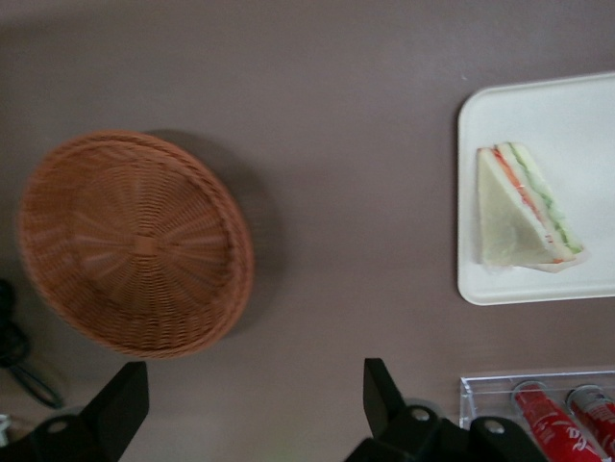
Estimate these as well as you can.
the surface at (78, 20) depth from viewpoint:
16.7 inches
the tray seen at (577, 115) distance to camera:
16.3 inches
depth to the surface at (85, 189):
18.4 inches
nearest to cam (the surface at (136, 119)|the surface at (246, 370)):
the surface at (136, 119)
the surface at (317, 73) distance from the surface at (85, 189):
12.6 inches
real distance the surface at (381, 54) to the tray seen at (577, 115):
9.0 inches
